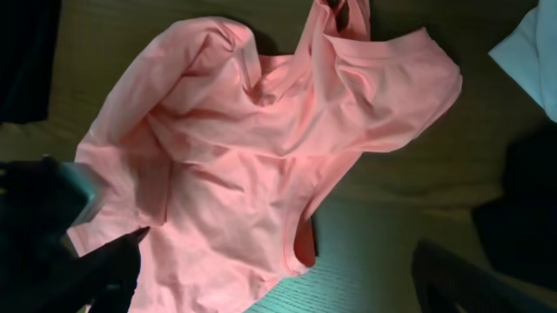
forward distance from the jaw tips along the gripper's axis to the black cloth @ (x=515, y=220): 15 cm
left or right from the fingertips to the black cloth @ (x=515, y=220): Right
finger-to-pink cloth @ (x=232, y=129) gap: 27 cm
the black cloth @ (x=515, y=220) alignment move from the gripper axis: 23 cm to the right / 10 cm down
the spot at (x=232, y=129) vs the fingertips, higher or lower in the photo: Higher
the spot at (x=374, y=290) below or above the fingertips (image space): Below
